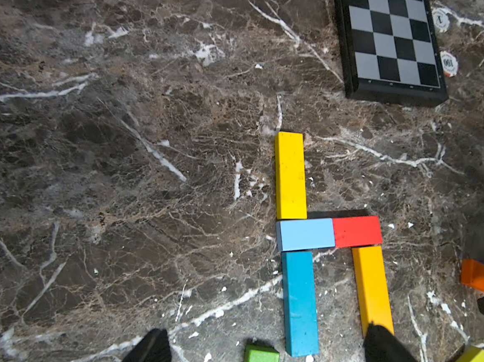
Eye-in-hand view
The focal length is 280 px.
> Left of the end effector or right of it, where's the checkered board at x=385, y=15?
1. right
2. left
1
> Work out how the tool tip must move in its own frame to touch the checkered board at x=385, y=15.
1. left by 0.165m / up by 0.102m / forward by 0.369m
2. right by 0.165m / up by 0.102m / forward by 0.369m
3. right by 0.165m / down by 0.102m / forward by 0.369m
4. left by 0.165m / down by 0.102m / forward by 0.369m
2
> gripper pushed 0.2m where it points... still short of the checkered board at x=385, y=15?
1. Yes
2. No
1
